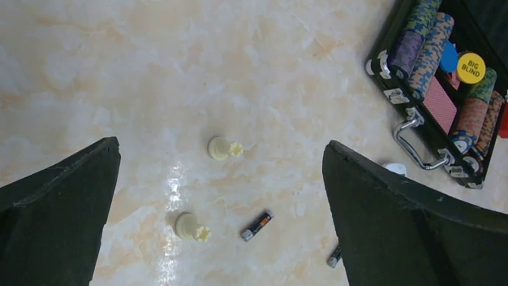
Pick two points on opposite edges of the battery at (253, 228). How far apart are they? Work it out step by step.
True span ~ 4.2 cm
Endpoints: (242, 239), (271, 212)
Span in pixels = sqrt((271 - 242)**2 + (239 - 212)**2) = 40 px
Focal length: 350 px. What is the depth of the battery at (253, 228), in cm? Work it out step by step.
Distance from the camera = focal length * true span / span in pixels = 350 * 4.2 / 40 = 36.8 cm
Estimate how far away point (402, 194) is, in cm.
8.8
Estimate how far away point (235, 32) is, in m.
0.389
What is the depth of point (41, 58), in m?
0.290
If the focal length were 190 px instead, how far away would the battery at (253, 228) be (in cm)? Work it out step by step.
Distance from the camera = focal length * true span / span in pixels = 190 * 4.2 / 40 = 19.9 cm
